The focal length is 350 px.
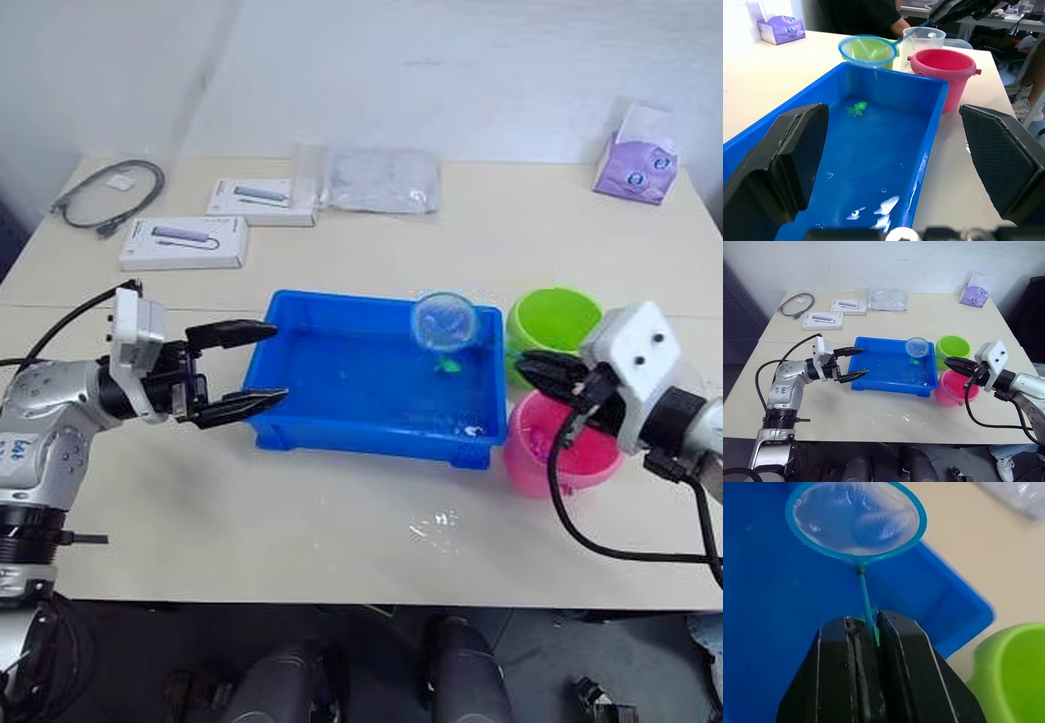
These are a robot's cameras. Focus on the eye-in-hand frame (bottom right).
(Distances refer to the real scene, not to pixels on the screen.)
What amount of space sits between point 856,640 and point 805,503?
12.2cm

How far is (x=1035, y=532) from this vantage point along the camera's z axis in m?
0.49

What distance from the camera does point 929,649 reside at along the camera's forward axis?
7.2 cm

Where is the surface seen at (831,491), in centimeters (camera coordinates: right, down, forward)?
(-2.9, -6.0, 18.3)

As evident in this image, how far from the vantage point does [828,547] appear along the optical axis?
0.16 meters

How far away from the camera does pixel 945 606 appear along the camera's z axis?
27.0cm

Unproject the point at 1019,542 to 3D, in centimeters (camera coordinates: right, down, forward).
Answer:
(17.6, -7.8, 46.6)

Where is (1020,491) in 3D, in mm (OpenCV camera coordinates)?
(203, -167, 530)

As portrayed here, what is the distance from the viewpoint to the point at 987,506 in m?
0.50

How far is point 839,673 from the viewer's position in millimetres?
64

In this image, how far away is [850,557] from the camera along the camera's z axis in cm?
16.2

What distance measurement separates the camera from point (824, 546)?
0.16 m

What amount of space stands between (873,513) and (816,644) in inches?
4.75

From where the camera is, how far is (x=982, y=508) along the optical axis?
0.49 m
